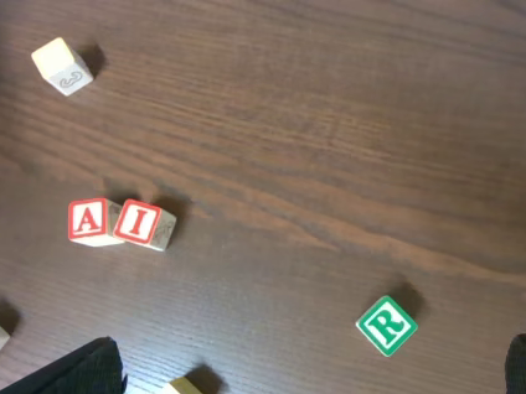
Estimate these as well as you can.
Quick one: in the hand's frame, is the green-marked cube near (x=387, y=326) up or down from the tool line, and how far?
10.5cm down.

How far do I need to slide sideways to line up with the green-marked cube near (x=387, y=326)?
5.2cm to the right.

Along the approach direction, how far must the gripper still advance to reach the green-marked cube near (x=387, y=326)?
14.4cm.

